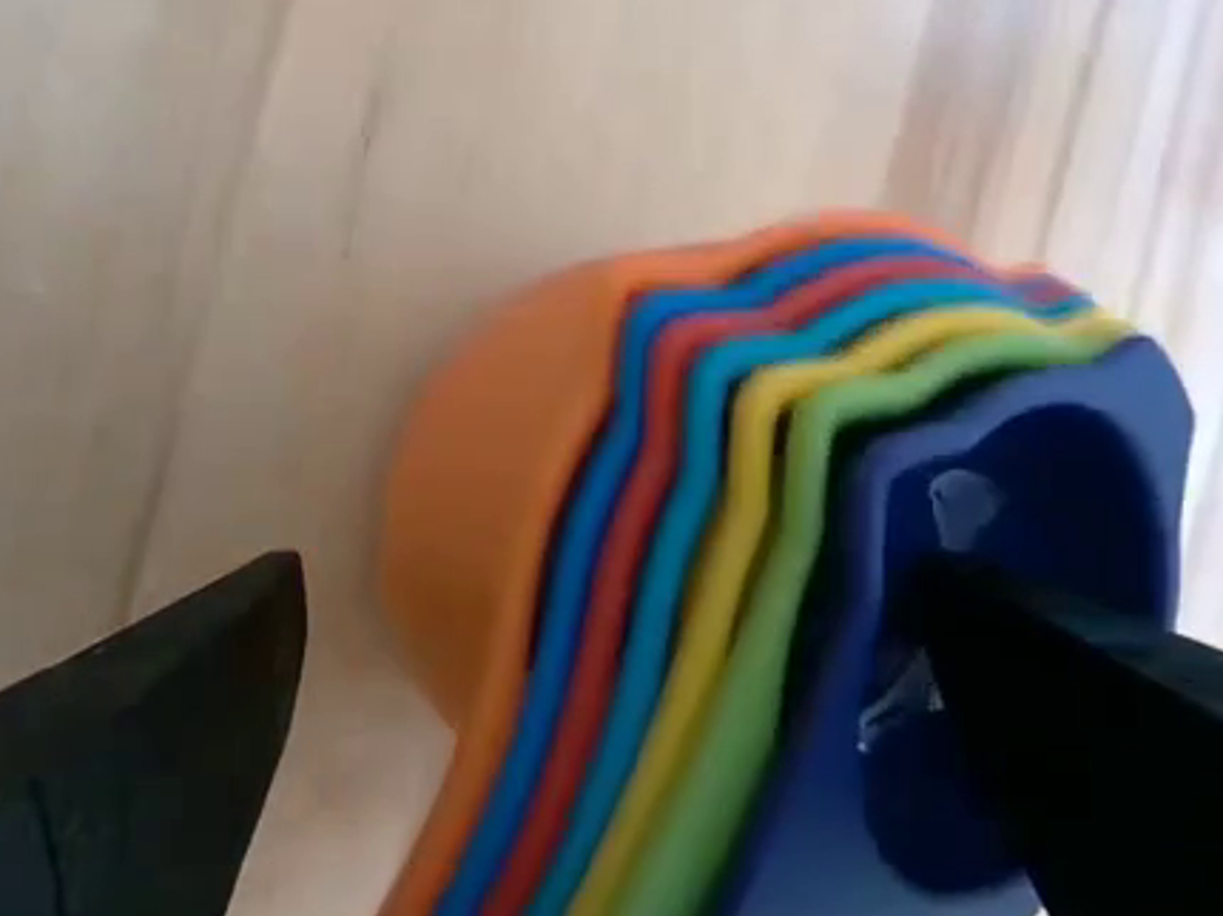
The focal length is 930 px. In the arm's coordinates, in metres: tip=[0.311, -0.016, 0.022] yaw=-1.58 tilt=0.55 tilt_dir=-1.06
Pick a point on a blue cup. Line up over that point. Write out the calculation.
Blue cup: pixel (1053, 502)
Where the gripper would land: (628, 584)
Gap right in the picture ≈ 0.038 m
Gap up in the picture ≈ 0.011 m
Picture right, in the arm's axes = (cos(yaw), sin(yaw)) = (cos(-1.58), sin(-1.58)) = (-0.009, -1.000)
Picture up, in the arm's axes = (-sin(yaw), cos(yaw)) = (1.000, -0.009)
Move = gap right × picture right + gap up × picture up = 0.038 × (-0.009, -1.000) + 0.011 × (1.000, -0.009) = (0.011, -0.038) m
Goal = tip + move = (0.311, -0.016) + (0.011, -0.038) = (0.322, -0.054) m
Length of the move = √(0.011² + (-0.038)²) = 0.040 m
Already lined up (within 0.02 m)? 0.040 ≥ 0.02, so no
